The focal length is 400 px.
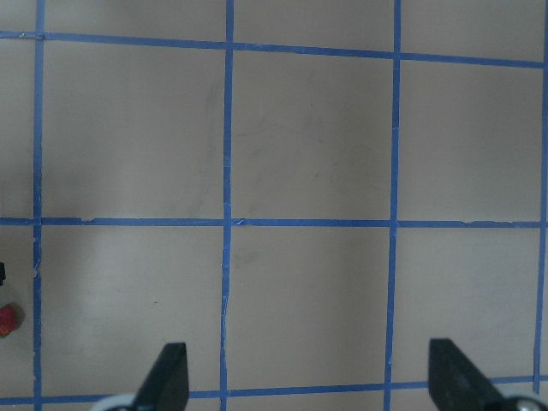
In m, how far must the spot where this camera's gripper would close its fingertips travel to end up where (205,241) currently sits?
0.388

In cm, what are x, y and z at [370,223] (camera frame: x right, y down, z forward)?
(13.4, 2.3, 56.0)

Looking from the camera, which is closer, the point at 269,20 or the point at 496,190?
the point at 269,20

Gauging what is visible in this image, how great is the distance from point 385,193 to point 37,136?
469 millimetres

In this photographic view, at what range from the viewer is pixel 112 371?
52.2 cm

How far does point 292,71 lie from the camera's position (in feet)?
1.780

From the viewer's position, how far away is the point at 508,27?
0.578m

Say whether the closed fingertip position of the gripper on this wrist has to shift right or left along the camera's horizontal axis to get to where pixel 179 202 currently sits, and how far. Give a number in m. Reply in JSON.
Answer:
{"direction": "left", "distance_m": 0.139}

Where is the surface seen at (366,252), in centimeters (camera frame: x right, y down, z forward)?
(12.8, 6.4, 56.0)

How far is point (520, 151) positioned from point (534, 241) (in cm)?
13.5

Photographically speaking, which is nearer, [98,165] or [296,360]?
[98,165]

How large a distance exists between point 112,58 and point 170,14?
0.096m

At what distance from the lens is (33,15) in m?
0.503

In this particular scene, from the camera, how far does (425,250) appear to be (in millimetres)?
570

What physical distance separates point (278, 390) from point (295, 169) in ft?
0.999

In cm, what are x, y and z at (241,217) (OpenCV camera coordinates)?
(-4.6, 1.4, 53.8)

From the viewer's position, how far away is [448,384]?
12.9 centimetres

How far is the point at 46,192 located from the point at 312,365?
423 millimetres

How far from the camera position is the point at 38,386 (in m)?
0.511

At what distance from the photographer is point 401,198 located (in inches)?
22.21

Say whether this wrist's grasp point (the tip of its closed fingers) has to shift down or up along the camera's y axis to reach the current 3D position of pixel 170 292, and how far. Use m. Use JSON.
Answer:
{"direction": "down", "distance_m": 0.056}

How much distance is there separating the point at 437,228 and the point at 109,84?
0.490 meters

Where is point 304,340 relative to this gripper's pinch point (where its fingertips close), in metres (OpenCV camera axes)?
(0.028, 0.127, 0.391)

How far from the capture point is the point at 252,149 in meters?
0.538

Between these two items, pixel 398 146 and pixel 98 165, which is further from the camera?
pixel 398 146
